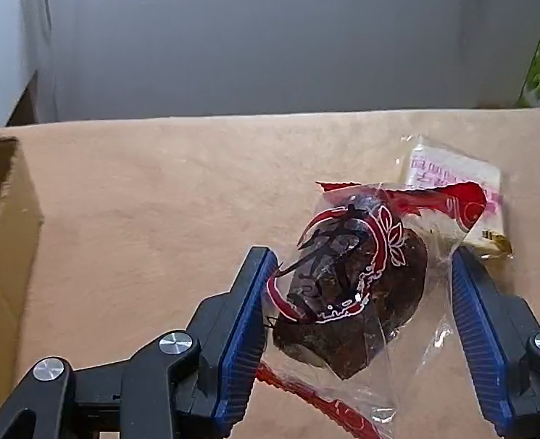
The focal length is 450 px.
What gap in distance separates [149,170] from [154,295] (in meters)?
0.116

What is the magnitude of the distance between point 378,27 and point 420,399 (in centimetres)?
73.8

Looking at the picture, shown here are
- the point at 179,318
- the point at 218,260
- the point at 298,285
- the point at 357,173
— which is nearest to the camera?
the point at 298,285

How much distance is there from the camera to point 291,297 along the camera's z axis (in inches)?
3.86

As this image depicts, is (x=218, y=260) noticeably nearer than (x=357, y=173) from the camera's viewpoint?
Yes

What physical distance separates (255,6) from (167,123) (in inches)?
17.19

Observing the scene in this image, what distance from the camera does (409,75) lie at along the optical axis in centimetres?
85.8

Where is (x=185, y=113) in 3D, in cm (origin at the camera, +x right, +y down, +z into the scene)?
(-16.8, -19.8, 83.8)

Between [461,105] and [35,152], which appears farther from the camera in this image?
[461,105]

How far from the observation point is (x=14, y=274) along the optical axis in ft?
0.748

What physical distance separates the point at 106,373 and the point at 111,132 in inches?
12.82

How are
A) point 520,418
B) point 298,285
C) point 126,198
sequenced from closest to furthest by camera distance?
point 520,418
point 298,285
point 126,198

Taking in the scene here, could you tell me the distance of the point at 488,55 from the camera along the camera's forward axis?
86.7 cm

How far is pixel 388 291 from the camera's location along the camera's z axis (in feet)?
0.322

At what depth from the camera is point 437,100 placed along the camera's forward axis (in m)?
0.921

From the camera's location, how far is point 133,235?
0.293 metres

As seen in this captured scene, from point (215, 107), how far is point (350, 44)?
0.287 metres

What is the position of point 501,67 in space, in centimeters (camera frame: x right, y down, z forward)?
(53.9, -34.8, 89.7)

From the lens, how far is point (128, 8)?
0.678 metres

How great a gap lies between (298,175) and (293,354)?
257mm

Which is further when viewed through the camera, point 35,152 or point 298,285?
point 35,152

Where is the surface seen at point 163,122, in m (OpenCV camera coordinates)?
(-0.098, -0.083, 0.387)

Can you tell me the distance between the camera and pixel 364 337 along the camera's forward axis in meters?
0.098
